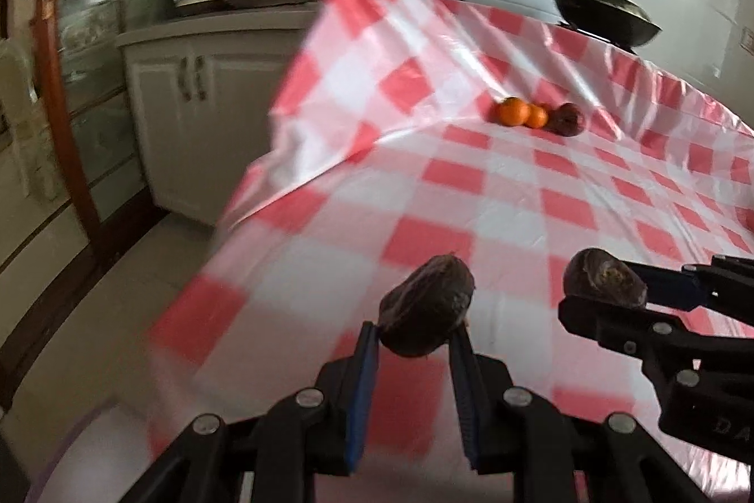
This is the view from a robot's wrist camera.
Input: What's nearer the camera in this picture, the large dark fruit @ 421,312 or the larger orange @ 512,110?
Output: The large dark fruit
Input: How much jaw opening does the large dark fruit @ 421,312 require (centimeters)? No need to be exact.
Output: 2 cm
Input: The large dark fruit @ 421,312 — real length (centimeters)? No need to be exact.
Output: 4 cm
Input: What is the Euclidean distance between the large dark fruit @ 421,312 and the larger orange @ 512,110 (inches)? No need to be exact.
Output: 17 in
